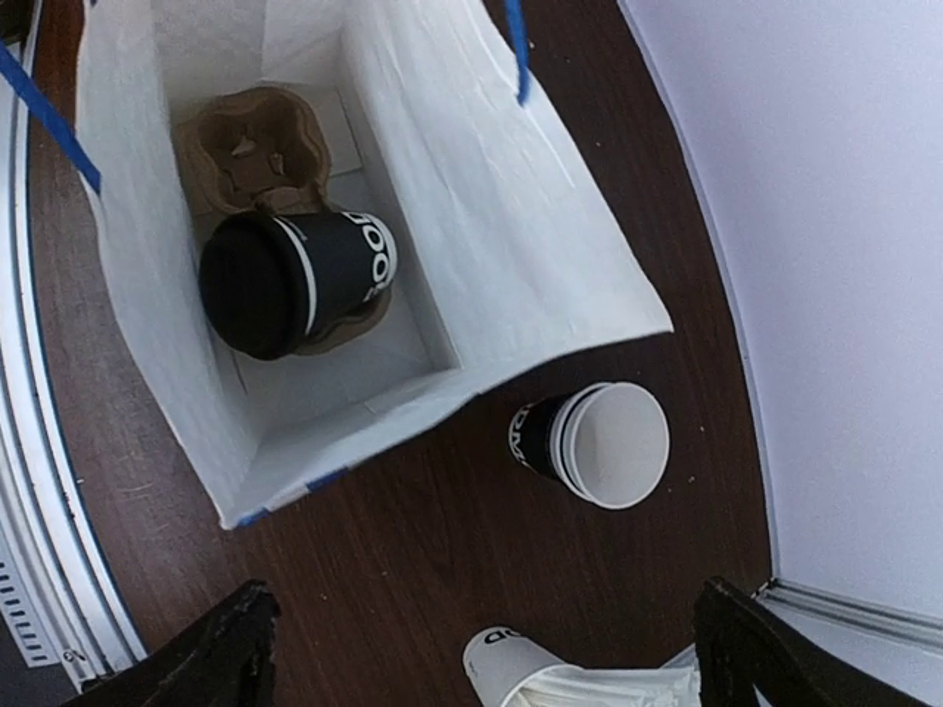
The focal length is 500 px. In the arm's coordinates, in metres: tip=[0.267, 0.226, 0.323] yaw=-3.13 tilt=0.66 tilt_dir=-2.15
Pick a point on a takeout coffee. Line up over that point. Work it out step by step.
Takeout coffee: at (280, 276)
Going straight down, the gripper lands at: (332, 465)
Gap right in the picture: about -0.043 m
Gap up in the picture: about 0.115 m
Picture right, in the arm's axes = (cos(yaw), sin(yaw)) = (cos(-3.13), sin(-3.13)) = (-1.000, -0.012)
Picture up, in the arm's axes = (-sin(yaw), cos(yaw)) = (0.012, -1.000)
Move = gap right * picture right + gap up * picture up = -0.043 * (-1.000, -0.012) + 0.115 * (0.012, -1.000) = (0.044, -0.114) m
New position = tip + move = (0.267, 0.226) + (0.044, -0.114) = (0.311, 0.112) m
Length of the move = sqrt(0.044^2 + (-0.114)^2) = 0.122 m
Already lined up (within 0.02 m)? 0.122 >= 0.02, so no
